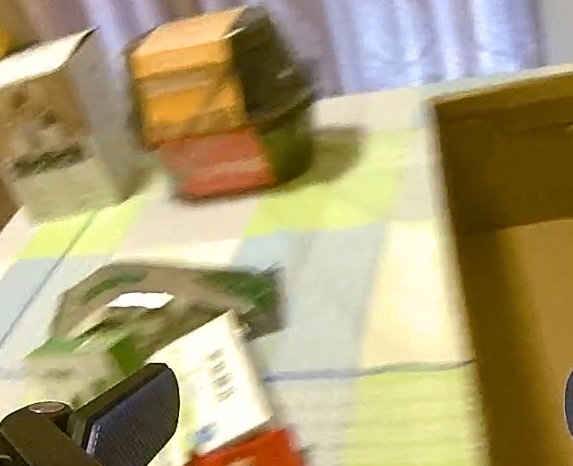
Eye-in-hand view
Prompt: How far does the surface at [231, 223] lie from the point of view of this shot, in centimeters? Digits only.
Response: 63.9

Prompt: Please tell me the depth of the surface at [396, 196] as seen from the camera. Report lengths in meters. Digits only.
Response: 0.595

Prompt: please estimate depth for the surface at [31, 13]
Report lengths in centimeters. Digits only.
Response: 167.8

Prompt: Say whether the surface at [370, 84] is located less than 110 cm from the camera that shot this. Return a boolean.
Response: False

